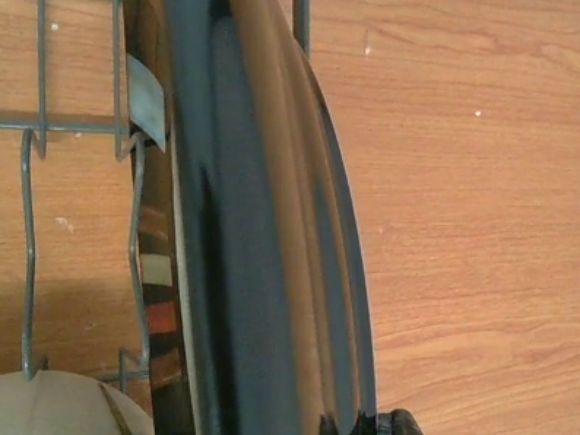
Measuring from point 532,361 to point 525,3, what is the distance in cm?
22.2

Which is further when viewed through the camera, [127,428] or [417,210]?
[417,210]

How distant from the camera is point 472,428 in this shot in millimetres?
325

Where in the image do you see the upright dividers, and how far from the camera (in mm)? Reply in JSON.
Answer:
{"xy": [27, 241], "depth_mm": 251}

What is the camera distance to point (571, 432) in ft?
1.151

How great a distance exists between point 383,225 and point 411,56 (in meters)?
0.097

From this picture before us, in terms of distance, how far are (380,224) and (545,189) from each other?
0.120 meters

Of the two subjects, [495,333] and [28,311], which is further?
[495,333]

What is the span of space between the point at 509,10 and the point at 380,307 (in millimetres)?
197

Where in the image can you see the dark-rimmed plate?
(246,225)

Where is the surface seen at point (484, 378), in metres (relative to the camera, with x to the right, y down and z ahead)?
(0.115, 0.096, 0.329)

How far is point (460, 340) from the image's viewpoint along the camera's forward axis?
32.4 cm

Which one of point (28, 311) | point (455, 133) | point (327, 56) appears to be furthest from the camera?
point (455, 133)

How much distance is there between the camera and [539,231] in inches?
13.63

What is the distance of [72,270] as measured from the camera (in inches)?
10.12

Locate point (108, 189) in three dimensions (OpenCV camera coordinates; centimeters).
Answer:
(-8.1, -1.3, 26.3)

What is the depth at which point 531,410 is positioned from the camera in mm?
340

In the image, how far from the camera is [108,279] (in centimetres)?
26.2

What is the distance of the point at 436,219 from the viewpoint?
12.63 inches
